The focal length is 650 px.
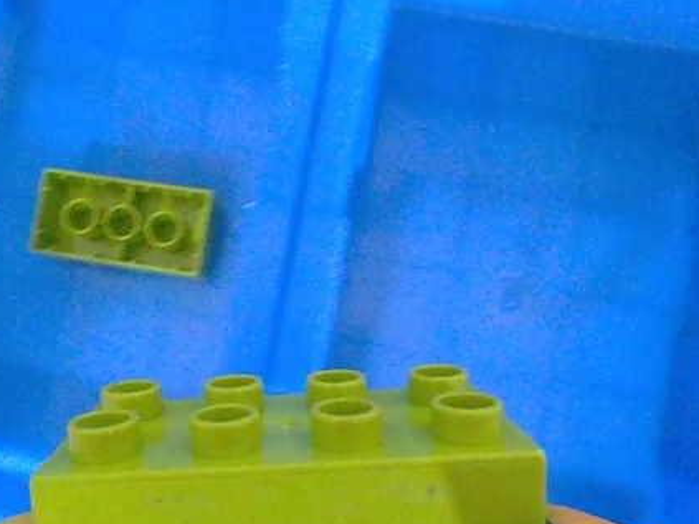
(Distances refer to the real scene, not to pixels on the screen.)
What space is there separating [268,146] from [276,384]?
0.308 ft

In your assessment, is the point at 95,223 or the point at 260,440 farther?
the point at 95,223

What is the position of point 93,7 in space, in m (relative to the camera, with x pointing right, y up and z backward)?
(-0.106, 0.105, -0.266)

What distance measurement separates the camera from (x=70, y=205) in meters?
0.232

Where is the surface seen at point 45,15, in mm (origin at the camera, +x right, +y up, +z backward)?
(-126, 103, -265)

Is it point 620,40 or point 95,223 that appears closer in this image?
point 95,223

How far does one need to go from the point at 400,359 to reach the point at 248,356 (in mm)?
59

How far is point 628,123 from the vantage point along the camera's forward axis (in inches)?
10.51

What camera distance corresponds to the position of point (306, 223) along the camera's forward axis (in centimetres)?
25.4

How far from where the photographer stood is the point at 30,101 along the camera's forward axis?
26.0 cm

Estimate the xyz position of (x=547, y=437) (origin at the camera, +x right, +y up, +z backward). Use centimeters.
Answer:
(7.4, -6.6, -24.9)

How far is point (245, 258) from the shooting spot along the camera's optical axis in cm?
25.4

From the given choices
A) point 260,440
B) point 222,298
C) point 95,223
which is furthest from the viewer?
point 222,298

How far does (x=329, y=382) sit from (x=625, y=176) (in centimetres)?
20.4

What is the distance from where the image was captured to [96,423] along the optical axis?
8.3 centimetres

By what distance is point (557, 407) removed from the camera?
25.0 centimetres

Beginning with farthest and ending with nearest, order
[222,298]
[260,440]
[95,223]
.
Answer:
[222,298], [95,223], [260,440]

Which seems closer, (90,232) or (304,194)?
(90,232)

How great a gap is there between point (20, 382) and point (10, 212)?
6.9 centimetres

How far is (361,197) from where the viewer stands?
0.259 metres

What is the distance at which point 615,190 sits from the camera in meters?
0.264

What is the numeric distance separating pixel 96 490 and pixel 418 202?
202mm

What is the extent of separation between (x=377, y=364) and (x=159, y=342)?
0.086m
